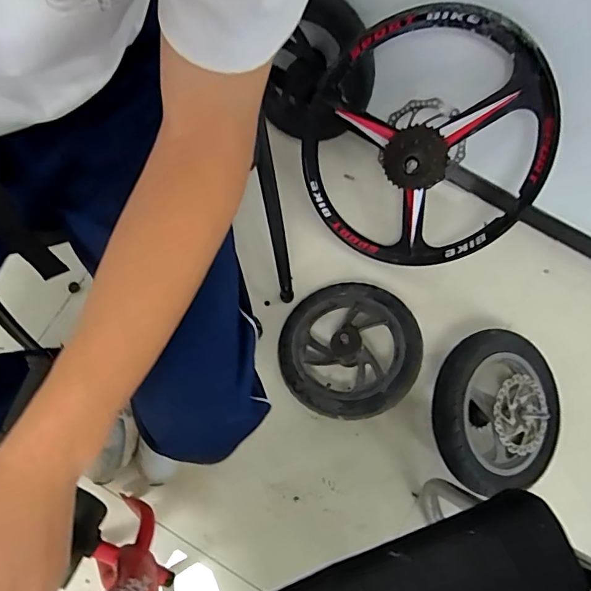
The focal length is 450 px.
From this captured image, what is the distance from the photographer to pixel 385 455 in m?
0.872

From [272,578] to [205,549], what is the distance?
0.133 metres

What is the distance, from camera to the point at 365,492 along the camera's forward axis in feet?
2.739

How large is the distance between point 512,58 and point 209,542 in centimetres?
95.9

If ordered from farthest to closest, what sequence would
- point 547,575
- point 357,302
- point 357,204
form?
point 357,204 > point 357,302 > point 547,575

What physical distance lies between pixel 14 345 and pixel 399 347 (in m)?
0.791

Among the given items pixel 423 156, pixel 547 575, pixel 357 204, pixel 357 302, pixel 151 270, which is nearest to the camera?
pixel 151 270

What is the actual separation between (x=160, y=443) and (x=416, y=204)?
697 mm

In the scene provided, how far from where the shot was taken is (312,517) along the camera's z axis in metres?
0.806

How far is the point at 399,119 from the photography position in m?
0.921

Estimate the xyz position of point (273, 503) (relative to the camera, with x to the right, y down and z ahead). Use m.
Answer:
(-0.042, 0.398, 0.811)

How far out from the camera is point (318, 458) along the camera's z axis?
85.7cm

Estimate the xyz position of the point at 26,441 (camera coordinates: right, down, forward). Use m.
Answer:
(-0.153, 0.083, 0.234)

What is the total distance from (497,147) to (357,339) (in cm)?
47.5

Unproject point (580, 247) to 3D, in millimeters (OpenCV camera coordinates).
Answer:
(594, -90, 1035)

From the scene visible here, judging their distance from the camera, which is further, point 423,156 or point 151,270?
point 423,156

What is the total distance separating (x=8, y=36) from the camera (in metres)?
0.266

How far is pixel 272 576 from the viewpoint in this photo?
0.752 metres

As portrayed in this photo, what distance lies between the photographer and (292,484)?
832 mm

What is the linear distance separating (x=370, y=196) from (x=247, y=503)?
68.1cm

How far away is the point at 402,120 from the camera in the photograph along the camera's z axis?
36.74 inches

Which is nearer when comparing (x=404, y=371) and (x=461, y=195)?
(x=404, y=371)

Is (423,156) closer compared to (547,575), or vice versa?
(547,575)
